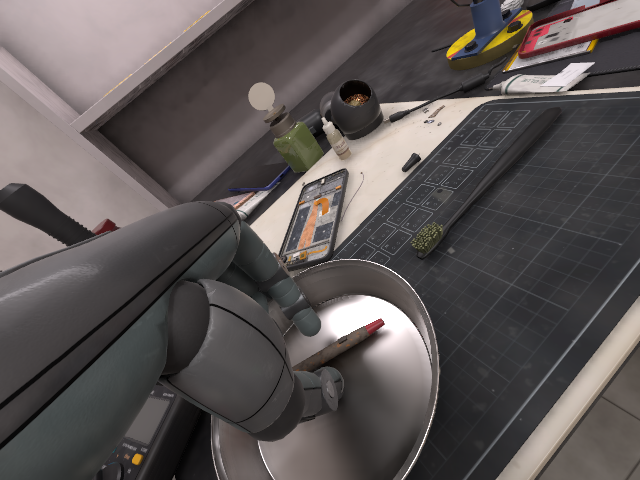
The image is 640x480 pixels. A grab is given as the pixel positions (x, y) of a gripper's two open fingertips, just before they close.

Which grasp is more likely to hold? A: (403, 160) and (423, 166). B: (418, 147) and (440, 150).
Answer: A

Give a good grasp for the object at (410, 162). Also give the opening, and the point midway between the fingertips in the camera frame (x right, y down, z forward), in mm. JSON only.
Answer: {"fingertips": [[398, 159], [427, 169]], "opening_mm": 50, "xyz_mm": [98, -81, 316]}

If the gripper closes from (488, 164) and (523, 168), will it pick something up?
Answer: Yes

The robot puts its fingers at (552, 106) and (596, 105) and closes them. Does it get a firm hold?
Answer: No

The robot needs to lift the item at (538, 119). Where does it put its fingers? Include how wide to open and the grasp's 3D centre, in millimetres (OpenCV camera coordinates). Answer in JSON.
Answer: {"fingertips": [[472, 179], [505, 189]], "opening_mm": 31, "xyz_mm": [137, -46, 240]}

